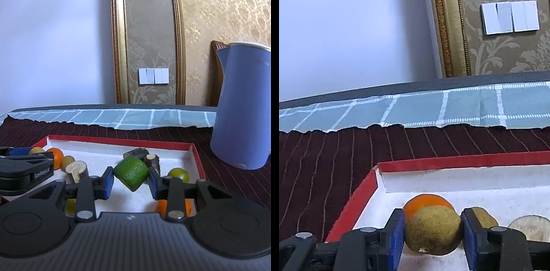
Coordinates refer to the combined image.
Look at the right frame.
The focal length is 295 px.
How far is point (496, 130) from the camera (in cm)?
36.0
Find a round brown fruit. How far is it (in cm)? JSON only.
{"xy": [433, 230], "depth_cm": 13.3}
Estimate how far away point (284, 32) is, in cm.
76.2
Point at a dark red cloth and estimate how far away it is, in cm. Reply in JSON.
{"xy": [279, 171], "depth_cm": 35.2}
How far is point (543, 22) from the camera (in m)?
0.78
